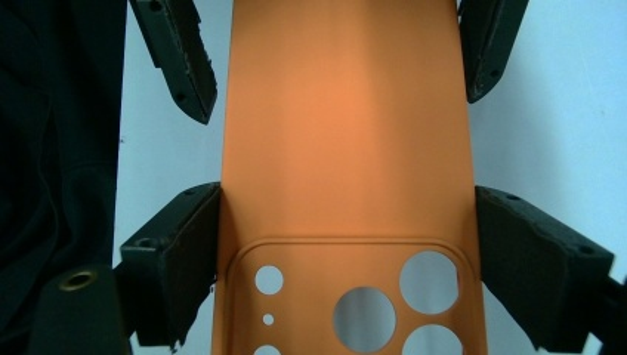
I want the one farther from the camera, the surface at [478, 74] or the surface at [404, 240]. That would be the surface at [478, 74].
what is distance of the case seen at [348, 148] to the camera Approximately 0.086 m.
What's the distance from my viewpoint to the surface at [324, 337]? Around 0.076 m.
Estimate depth: the surface at [90, 89]. About 0.228 m.
Depth reading at the surface at [292, 314]? The depth is 0.077 m.
